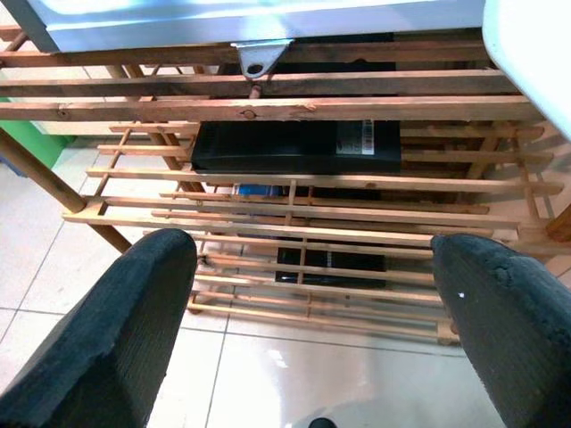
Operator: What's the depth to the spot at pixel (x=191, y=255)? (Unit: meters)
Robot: roughly 0.097 meters
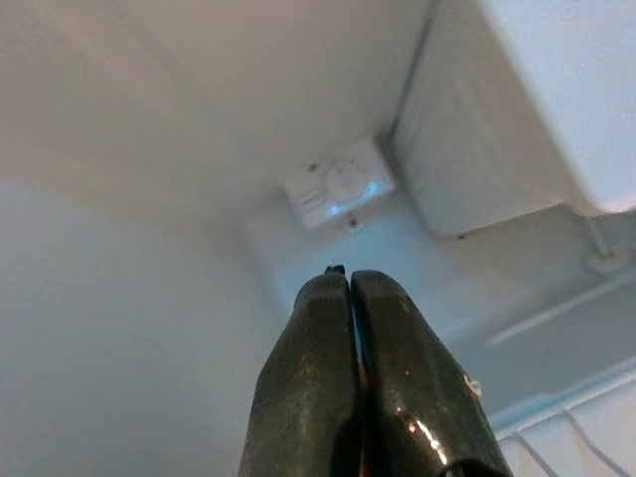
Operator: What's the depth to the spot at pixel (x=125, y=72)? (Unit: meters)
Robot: roughly 0.153 meters
